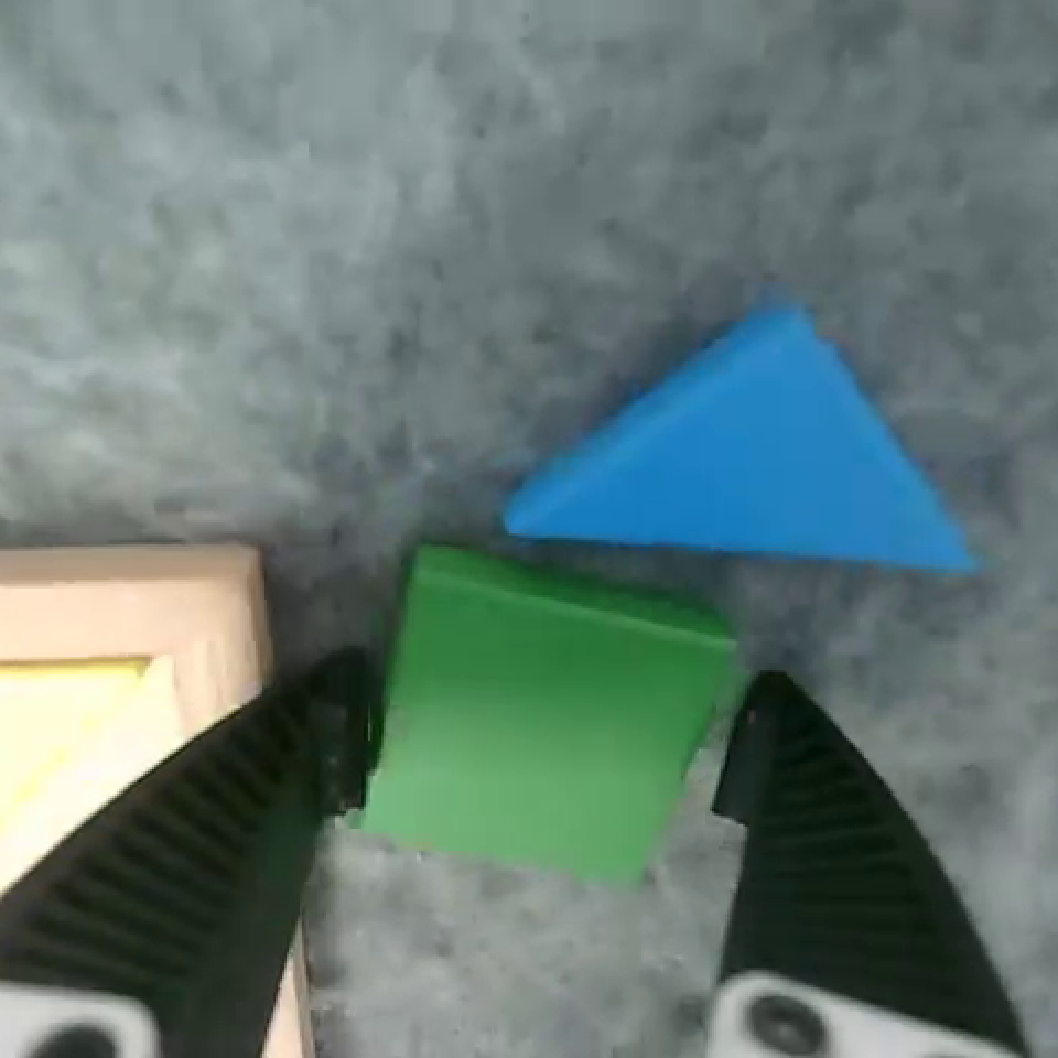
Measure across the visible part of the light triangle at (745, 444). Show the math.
Real span: about 2.4 cm
Opposite edges: (737, 551), (756, 311)
Apparent span = sqrt((756 - 737)^2 + (551 - 311)^2) = 241 px
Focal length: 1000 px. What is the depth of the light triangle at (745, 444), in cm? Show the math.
Depth = focal length * real span / apparent span = 1000 * 2.4 / 241 = 10.0 cm
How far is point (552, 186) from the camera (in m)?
0.097
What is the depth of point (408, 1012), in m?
0.143
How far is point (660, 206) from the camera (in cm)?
9.7
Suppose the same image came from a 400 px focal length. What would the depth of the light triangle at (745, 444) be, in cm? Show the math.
Depth = focal length * real span / apparent span = 400 * 2.4 / 241 = 4.0 cm
